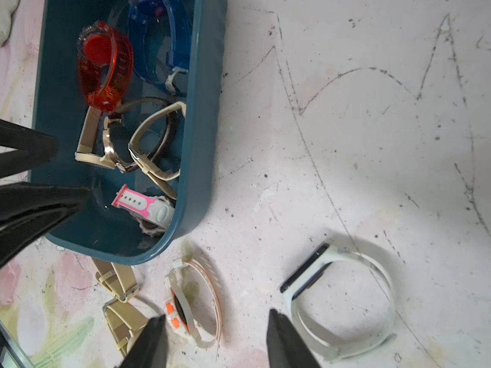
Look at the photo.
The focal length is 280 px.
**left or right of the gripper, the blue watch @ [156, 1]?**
Left.

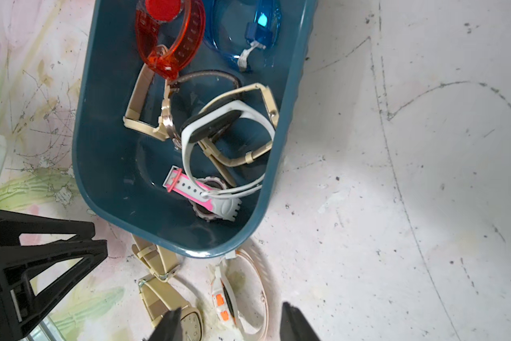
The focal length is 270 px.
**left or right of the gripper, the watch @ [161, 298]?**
Left.

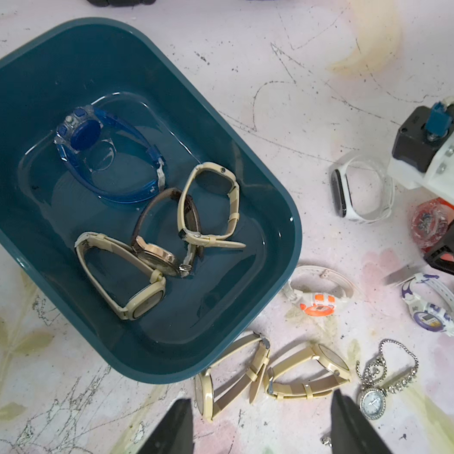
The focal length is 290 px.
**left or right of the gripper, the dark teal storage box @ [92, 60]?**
Left.

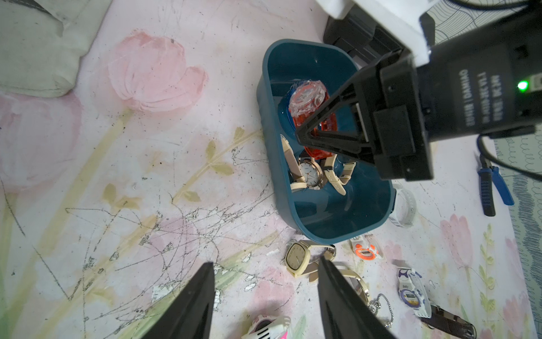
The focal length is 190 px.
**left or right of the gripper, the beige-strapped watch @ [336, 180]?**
Right.

